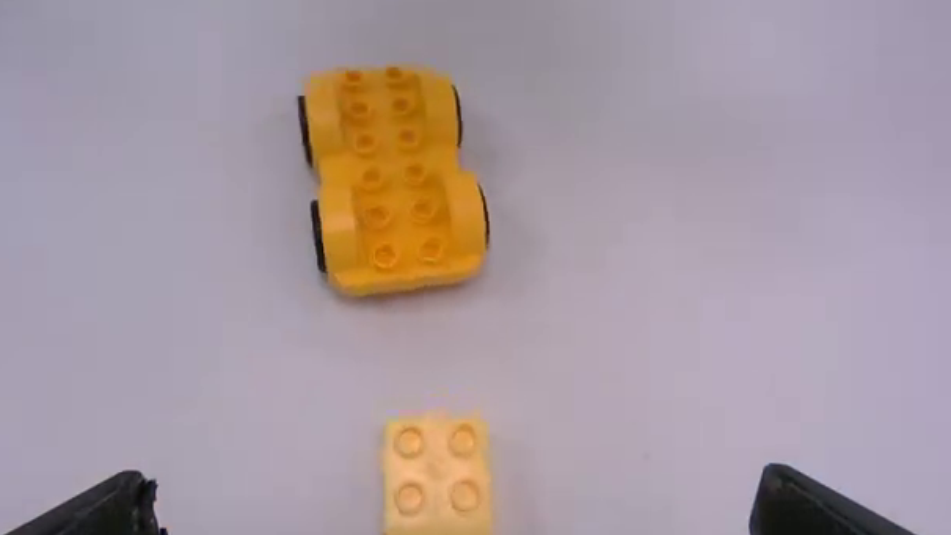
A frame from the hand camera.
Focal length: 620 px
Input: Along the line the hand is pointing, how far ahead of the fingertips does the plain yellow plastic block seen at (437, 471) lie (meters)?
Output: 0.067 m
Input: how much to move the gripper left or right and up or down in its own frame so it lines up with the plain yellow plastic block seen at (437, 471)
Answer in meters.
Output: 0.005 m to the left / 0.056 m down
